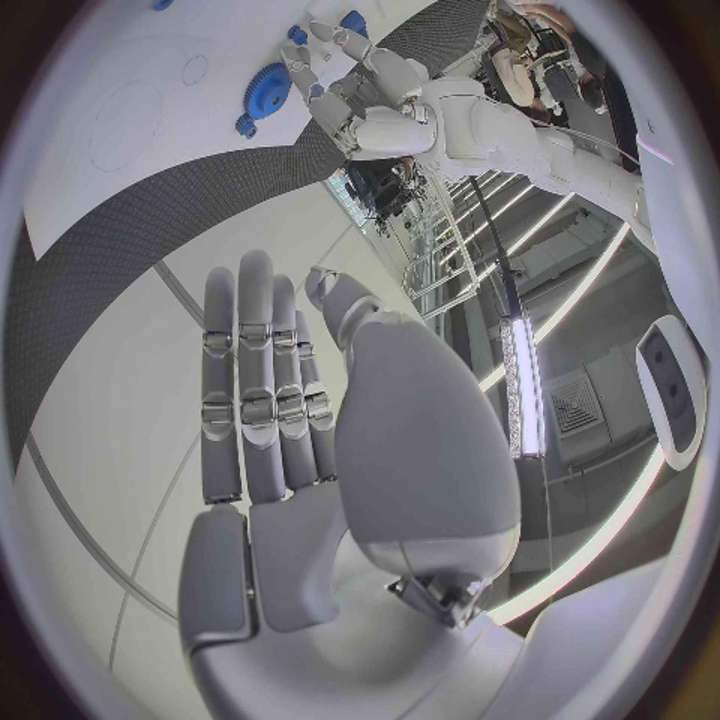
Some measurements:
### the spot at 527,336 or the spot at 189,461 nearer to camera
spot at 527,336

### Depth to the spot at 192,416, please. Report lengths in mm.
802

### the depth at the spot at 314,171? Report lengths in mm.
482

### Guess how far the spot at 515,432 is from the lens. Report lengths in mm.
440

